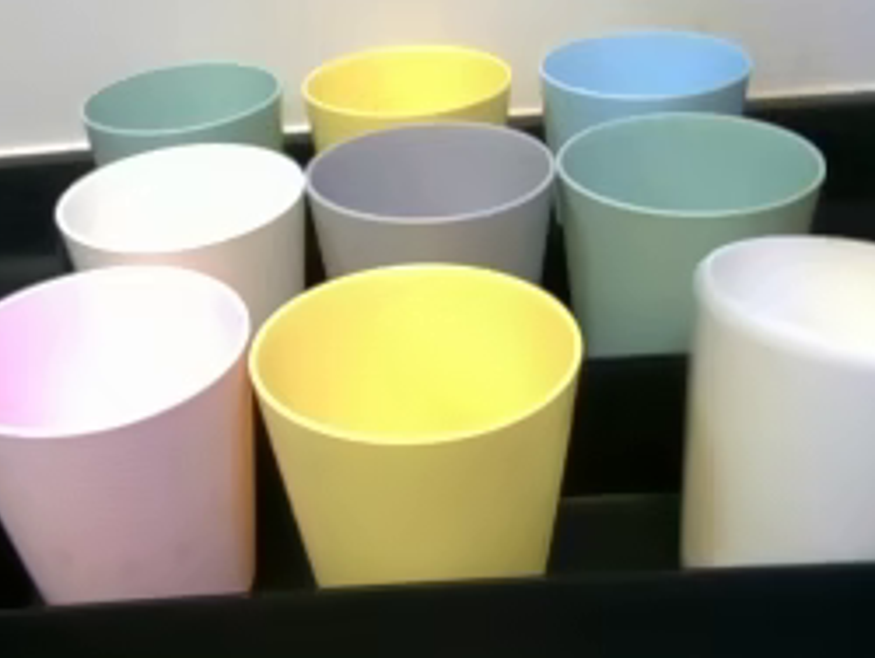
Edge to edge, how wide is the yellow cup near [414, 358]?

About 0.074 m

Estimate the camera's range to the white cup near [841, 393].

About 0.265 m

the black tray vs the yellow cup near [414, 358], which is further away

The yellow cup

